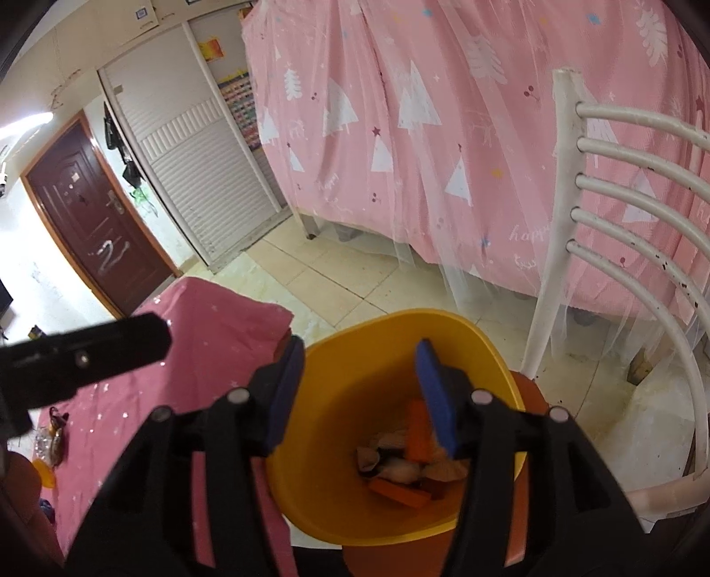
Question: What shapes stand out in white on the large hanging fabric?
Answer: It is printed with white triangular tree shapes.

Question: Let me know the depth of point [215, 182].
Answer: I'd estimate 1770 millimetres.

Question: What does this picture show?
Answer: It shows a wide-angle view of a gripper above a yellow container in a lived-in room with pink fabrics and a white chair.

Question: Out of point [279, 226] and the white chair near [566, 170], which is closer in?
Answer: That's the white chair near [566, 170].

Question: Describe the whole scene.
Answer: A gripper is held over a yellow bin with some orange and pale items inside, in a room with a tiled floor. A pink cloth covers a surface on the left, and a white metal chair stands on the right. Behind them are a large pink hanging fabric, a pale louvred door and a dark reddish-brown door.

